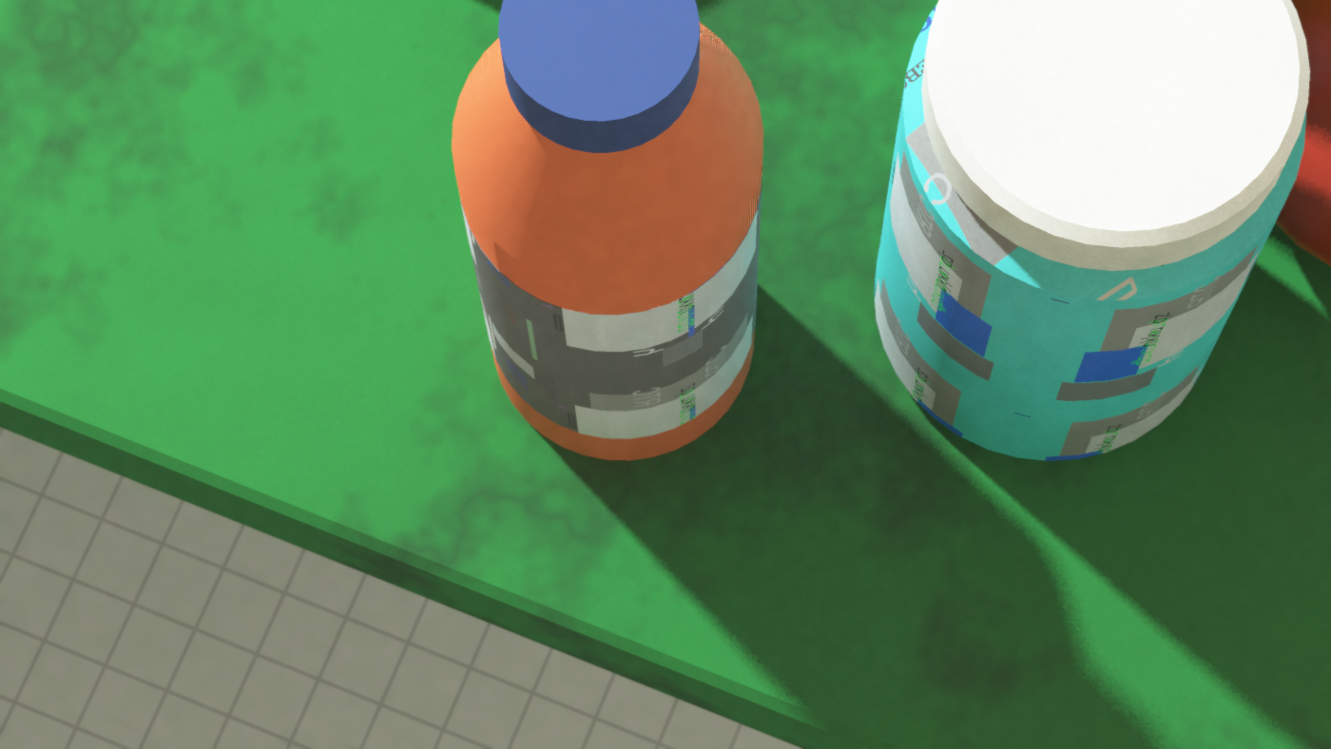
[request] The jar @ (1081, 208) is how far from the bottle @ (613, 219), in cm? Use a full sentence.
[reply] A string stretched from the bottle @ (613, 219) to the jar @ (1081, 208) would measure 7.3 cm.
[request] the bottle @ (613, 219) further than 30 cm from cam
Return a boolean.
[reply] True
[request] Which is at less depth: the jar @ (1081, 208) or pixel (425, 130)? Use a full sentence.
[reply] Comparing the jar @ (1081, 208) and pixel (425, 130), the smaller distance from the camera belongs to the jar @ (1081, 208).
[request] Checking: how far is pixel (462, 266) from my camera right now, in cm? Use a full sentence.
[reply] Pixel (462, 266) appears at a camera distance of 62.4 cm.
